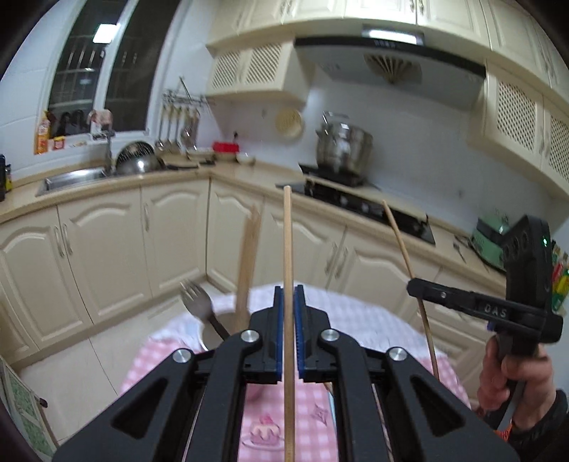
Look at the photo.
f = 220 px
Query: Need depth of the surface at (189, 218) from the camera. No need to be exact.
Result: The depth is 1154 mm.
Query: is the surface at (373, 91) further away than 400 mm from cam
Result: Yes
Query: Depth estimate for the surface at (366, 82), please. No need to be exact.
Result: Close to 1069 mm.
Query: Compute the norm of the vector from the surface at (237, 158) to the surface at (366, 82). No need to be exact.
Result: I get 1102 mm.
Query: Between the surface at (378, 159) and the surface at (446, 311), what's the distance? No need to be exact.
Result: ~946 mm
Query: Give an estimate of the distance between the surface at (152, 142) and the surface at (373, 91). No need to be exact.
Result: About 1540 mm.
